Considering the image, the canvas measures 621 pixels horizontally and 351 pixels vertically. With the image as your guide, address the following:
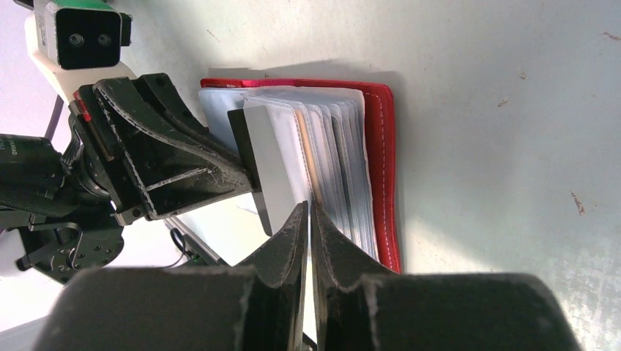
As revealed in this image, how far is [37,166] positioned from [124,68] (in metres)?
0.097

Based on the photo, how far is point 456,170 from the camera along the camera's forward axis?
4.21 inches

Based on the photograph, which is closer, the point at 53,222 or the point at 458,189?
the point at 458,189

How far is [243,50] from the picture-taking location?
0.583 ft

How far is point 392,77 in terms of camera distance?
111mm

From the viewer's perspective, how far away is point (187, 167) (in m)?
0.210

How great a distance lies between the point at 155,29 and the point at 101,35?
5.8 cm

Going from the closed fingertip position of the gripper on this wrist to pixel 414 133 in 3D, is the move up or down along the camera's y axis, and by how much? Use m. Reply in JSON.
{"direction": "up", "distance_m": 0.032}

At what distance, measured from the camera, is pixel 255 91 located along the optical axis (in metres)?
0.162

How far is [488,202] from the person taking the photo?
10.3 cm

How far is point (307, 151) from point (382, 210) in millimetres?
40

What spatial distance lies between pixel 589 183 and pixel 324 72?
0.323ft

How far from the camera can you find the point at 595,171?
0.078 m

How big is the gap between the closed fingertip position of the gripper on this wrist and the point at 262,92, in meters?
0.062

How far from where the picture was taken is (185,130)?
21.2 cm

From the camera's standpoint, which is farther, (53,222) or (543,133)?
(53,222)

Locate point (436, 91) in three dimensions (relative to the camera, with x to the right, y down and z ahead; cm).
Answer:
(3.9, -2.7, 10.0)

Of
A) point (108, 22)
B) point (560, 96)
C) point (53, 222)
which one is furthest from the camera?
point (53, 222)

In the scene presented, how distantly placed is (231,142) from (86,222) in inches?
6.94

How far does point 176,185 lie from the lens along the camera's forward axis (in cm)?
21.6

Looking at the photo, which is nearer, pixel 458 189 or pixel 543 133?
pixel 543 133

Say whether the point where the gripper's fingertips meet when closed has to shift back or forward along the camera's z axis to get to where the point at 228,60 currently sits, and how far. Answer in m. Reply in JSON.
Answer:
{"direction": "forward", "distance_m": 0.046}

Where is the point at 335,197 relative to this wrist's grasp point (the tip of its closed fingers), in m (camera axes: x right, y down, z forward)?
(0.011, -0.008, -0.018)

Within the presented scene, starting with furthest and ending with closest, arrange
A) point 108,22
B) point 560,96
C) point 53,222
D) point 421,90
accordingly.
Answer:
point 53,222 → point 108,22 → point 421,90 → point 560,96

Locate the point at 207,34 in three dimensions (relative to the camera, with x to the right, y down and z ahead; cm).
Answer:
(-6.8, -9.1, 20.2)

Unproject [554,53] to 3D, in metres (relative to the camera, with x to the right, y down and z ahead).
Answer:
(0.057, -0.029, 0.074)

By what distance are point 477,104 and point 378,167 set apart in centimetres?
4.4
